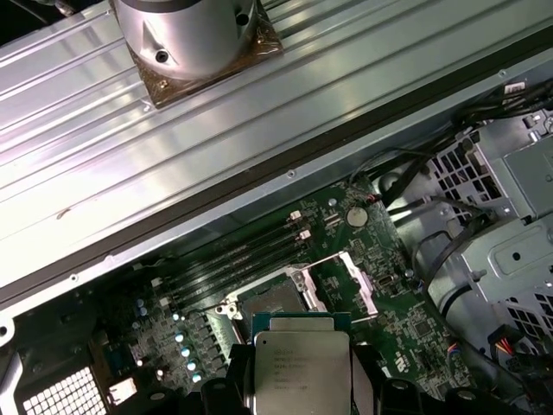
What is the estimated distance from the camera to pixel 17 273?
0.365 meters

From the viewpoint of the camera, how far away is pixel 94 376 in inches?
11.70

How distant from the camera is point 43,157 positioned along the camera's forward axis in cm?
38.1

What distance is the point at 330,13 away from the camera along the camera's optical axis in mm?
387

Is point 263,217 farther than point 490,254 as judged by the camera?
Yes

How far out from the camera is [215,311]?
1.093 ft

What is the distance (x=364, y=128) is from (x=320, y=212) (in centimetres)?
15.2

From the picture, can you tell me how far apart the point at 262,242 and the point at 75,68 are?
302 mm

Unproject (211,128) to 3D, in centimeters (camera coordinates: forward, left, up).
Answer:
(37.7, 7.2, 9.2)

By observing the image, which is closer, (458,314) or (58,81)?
(458,314)

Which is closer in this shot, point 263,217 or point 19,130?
point 263,217

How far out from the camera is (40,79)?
0.394 meters

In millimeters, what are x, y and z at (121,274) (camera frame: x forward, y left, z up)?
(287, 131, -53)

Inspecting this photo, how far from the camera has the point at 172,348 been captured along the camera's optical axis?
1.085 ft

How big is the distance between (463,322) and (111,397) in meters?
0.338

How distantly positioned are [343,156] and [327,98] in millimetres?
199

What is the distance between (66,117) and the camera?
0.387m

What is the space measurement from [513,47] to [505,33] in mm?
228

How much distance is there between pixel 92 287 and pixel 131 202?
0.116m

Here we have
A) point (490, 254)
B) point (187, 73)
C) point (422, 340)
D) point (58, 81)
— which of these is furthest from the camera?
point (58, 81)

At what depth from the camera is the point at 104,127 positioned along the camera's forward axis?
1.257 ft

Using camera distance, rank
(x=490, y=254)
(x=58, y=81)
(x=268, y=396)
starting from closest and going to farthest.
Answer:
(x=268, y=396)
(x=490, y=254)
(x=58, y=81)

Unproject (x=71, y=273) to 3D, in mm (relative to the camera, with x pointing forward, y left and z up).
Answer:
(193, 117, -35)
